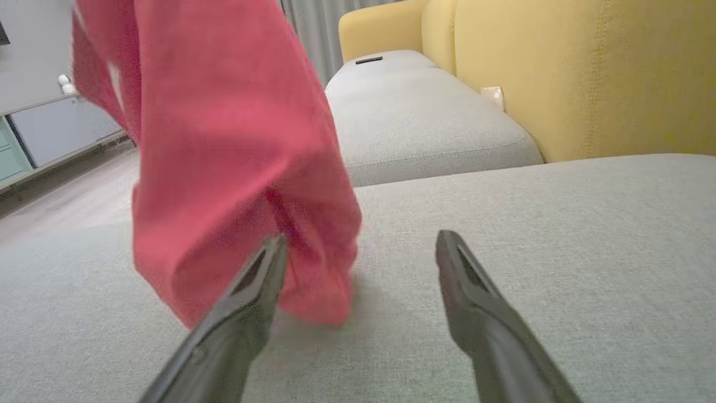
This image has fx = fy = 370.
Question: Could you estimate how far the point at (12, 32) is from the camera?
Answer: The camera is separated from the point at (12, 32) by 242.1 cm.

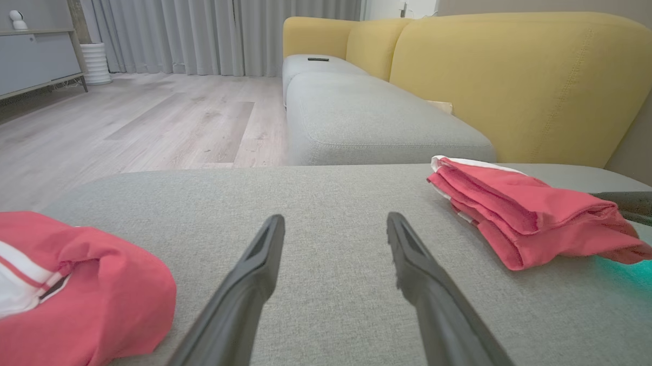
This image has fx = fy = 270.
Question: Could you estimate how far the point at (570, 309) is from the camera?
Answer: The camera is separated from the point at (570, 309) by 20.8 cm.

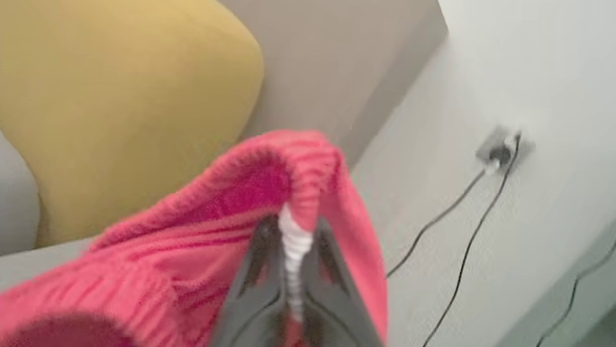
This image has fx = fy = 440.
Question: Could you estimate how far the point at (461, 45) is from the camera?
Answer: The camera is separated from the point at (461, 45) by 105.3 cm.

